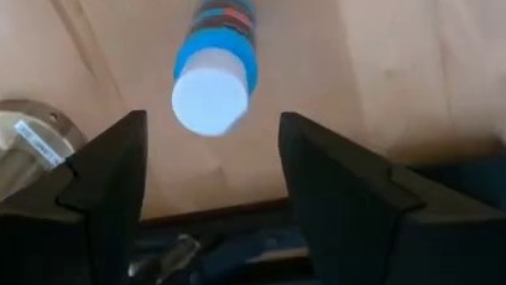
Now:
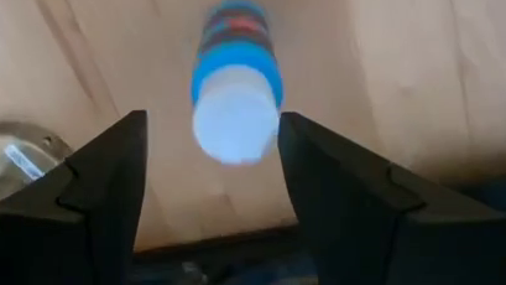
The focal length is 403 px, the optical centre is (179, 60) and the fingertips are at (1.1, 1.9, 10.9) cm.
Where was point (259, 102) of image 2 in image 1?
[232, 81]
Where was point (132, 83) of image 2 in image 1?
[132, 63]
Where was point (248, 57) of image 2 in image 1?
[226, 42]
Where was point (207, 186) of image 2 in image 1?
[201, 161]
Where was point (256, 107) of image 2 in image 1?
[230, 85]
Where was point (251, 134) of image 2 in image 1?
[224, 111]
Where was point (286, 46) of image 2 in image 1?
[273, 29]
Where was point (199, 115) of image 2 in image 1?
[178, 90]
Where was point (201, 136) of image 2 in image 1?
[177, 109]
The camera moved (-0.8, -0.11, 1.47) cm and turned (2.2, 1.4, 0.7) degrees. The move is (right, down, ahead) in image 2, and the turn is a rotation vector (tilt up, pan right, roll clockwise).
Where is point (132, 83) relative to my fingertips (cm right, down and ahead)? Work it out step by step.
In image 1: (132, 63)
Lens distortion: small
With the camera's turn undone = (132, 63) rotated by (-2.2, -1.4, -0.7) degrees = (122, 79)
Shift in x = 122 − 132 = -10 px
Pixels from centre = 122 − 179 = -57 px
Depth = (focal length × move right − pixels from centre × move ahead) ÷ shift = (403 × (-0.8) − (-57) × 1.47) ÷ (-10) = (-322.4 − (-83.79)) ÷ (-10) = -238.61 ÷ (-10) = 23.9 cm
Right of the camera = (x − centre x) × depth ÷ focal length = (132 − 179) × 23.9 ÷ 403 = -2.8 cm
Down from the camera = (y − centre y) × depth ÷ focal length = (83 − 60) × 23.9 ÷ 403 = 1.4 cm
Offset = (right, down, depth) − fingertips = (-2.8, 1.4, 23.9) − (1.1, 1.9, 10.9) = (-3.9, -0.5, 13.0) cm
Would the fingertips close on that exact spot? no
